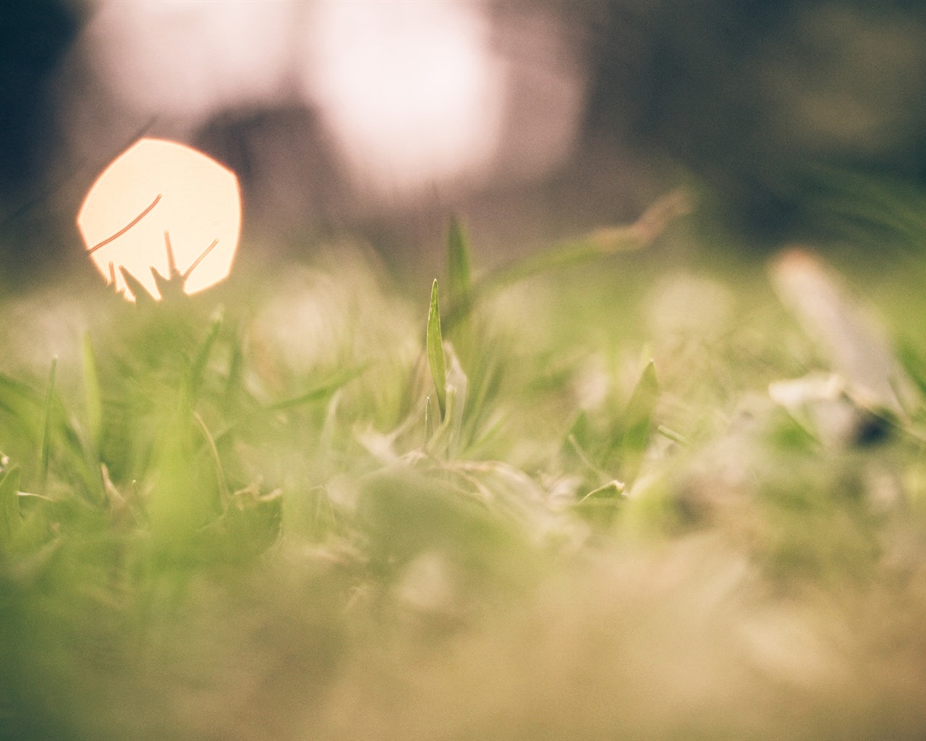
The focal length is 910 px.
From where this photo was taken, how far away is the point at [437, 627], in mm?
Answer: Approximately 127 mm.
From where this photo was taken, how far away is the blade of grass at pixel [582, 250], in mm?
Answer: Approximately 186 mm.
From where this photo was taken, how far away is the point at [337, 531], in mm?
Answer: Approximately 154 mm.
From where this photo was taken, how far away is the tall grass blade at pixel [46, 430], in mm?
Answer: Approximately 166 mm.
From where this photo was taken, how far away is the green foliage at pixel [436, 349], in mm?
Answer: Approximately 161 mm.
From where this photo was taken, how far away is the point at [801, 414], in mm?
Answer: Approximately 165 mm.
